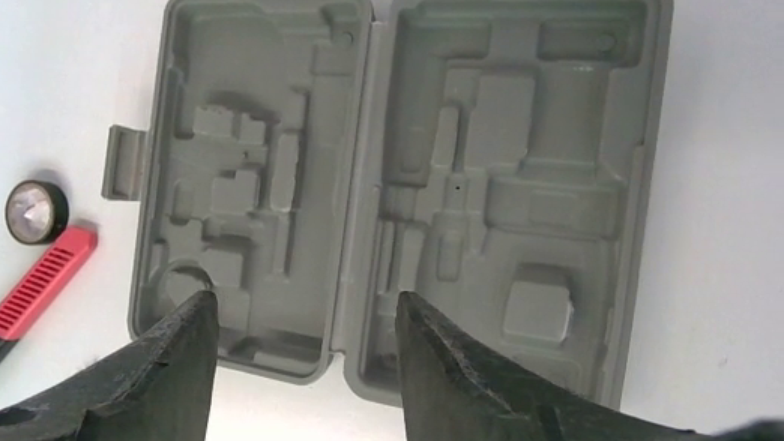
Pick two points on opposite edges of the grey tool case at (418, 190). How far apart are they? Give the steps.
Actual size ≈ 26.6 cm
Endpoints: (104, 188), (646, 192)
Apparent size = √((646 - 104)² + (192 - 188)²) = 542 px
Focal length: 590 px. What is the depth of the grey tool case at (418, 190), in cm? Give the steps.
Depth = focal length · actual size / apparent size = 590 · 26.6 / 542 = 29.0 cm
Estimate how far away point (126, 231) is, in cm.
36.4
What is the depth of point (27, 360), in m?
0.389
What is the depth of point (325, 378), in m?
0.315
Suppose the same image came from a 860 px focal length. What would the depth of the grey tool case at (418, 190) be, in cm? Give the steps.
Depth = focal length · actual size / apparent size = 860 · 26.6 / 542 = 42.2 cm
